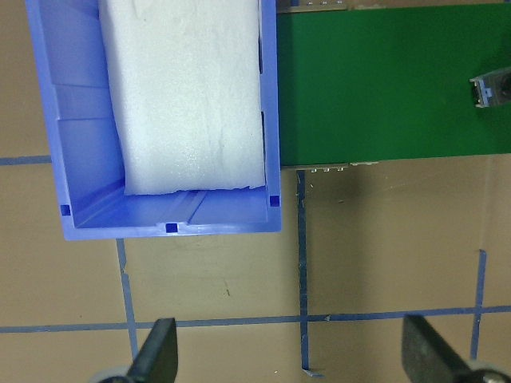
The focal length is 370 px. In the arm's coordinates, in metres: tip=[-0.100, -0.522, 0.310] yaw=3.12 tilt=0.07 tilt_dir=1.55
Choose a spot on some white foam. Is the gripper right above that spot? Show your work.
White foam: at (184, 56)
Spot straight below the gripper: (272, 220)
Error right in the picture ≈ -0.092 m
Error up in the picture ≈ 0.160 m
Picture right, in the arm's axes = (cos(yaw), sin(yaw)) = (cos(3.12), sin(3.12)) = (-1.000, 0.022)
Picture up, in the arm's axes = (-sin(yaw), cos(yaw)) = (-0.022, -1.000)
Move = error right × picture right + error up × picture up = -0.092 × (-1.000, 0.022) + 0.160 × (-0.022, -1.000) = (0.088, -0.162) m
Goal = tip + move = (-0.100, -0.522) + (0.088, -0.162) = (-0.012, -0.684) m
Distance to move = √(0.088² + (-0.162)²) = 0.184 m
Lined up (within 0.02 m)? 0.184 ≥ 0.02, so no
